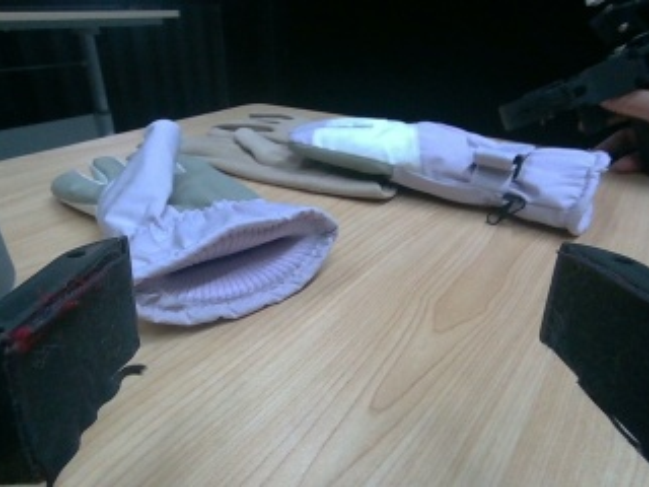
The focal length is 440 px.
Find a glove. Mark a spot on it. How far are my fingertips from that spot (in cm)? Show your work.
Where the fingertips would meet: at (338, 269), depth ≈ 11.2 cm
Glove: at (526, 179), depth ≈ 29.4 cm
Ahead = object depth - fingertip depth = 29.4 - 11.2 = 18.2 cm
Right of the fingertips ≈ 14.4 cm
Down from the fingertips ≈ -4.9 cm
Total distance = √(ahead² + right² + down²) = √(18.2² + 14.4² + (-4.9)²) = 23.7 cm
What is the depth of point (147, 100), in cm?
144.0
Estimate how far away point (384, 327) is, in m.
0.210
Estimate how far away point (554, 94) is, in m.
0.375
